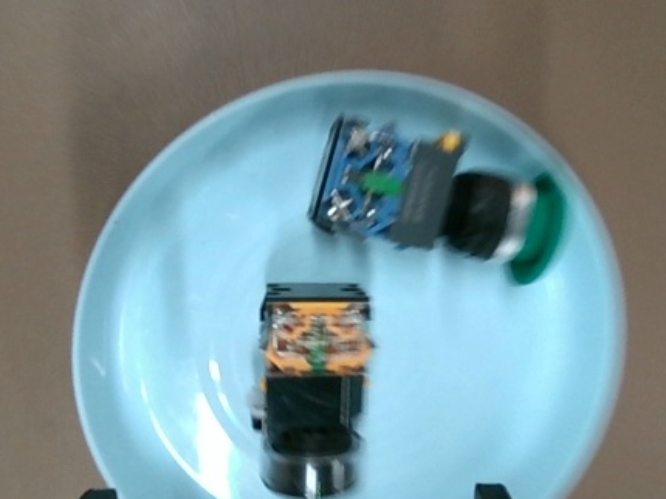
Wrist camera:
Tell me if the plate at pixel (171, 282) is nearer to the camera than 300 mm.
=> yes
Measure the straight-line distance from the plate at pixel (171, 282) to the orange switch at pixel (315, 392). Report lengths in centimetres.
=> 6.1 cm
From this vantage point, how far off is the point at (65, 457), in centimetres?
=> 20.9 cm
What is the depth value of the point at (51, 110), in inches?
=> 7.6 in
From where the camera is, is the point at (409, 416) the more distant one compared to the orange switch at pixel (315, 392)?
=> yes
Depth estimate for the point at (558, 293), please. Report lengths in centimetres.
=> 22.1 cm
